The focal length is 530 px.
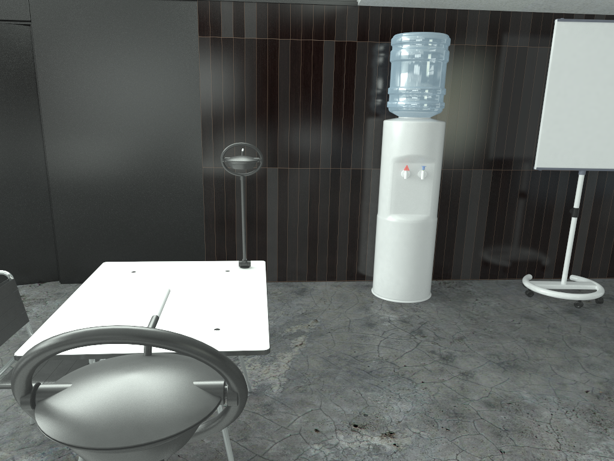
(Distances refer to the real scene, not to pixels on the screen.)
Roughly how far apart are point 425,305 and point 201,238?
169cm

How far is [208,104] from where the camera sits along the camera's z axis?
3.71 meters

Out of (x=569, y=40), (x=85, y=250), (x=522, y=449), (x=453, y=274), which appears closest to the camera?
(x=522, y=449)

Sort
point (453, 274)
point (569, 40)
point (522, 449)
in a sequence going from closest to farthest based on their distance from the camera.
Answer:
point (522, 449), point (569, 40), point (453, 274)

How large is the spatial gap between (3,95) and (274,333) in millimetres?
2426

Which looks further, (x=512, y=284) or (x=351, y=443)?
(x=512, y=284)

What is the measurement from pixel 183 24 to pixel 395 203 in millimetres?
1869

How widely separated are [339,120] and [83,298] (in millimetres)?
2418

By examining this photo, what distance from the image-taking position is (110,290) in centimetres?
195

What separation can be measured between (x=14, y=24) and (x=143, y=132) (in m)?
1.06

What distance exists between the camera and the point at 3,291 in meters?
1.95

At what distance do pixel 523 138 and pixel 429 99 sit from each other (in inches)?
40.2

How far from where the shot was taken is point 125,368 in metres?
0.37

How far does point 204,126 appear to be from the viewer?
12.3ft

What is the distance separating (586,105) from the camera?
354 cm

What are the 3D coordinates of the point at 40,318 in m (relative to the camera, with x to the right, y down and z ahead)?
(-1.67, 0.55, 3.34)

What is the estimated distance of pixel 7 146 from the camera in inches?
144

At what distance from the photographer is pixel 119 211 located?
3.86 metres

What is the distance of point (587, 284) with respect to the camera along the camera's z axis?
388cm

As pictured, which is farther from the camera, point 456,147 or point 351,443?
point 456,147

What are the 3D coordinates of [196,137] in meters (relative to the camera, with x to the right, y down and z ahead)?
(-0.78, -0.66, 3.77)

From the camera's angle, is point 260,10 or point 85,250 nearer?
point 260,10

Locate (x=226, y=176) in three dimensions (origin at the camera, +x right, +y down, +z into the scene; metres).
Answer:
(-0.58, -0.39, 3.84)
